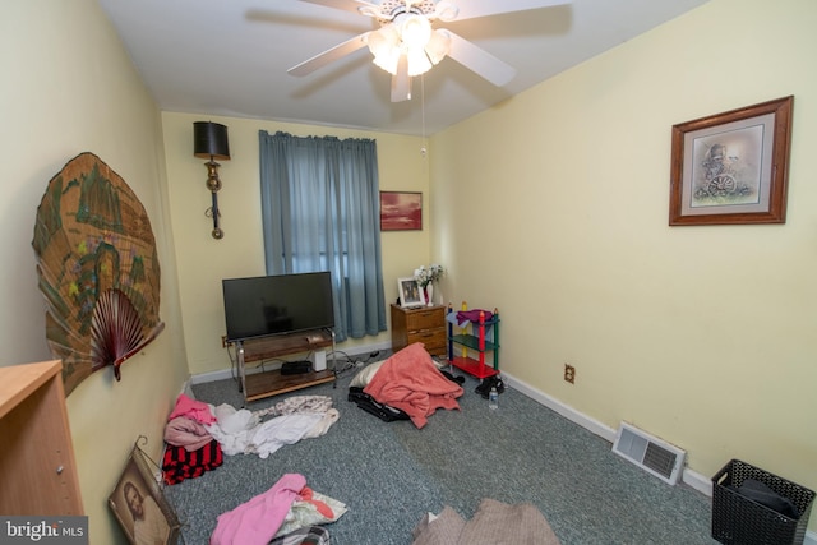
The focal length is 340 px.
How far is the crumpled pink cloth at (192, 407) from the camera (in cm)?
240.6
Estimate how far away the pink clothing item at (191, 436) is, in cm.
219.3
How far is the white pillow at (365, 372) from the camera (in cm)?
300.7
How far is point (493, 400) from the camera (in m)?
2.80
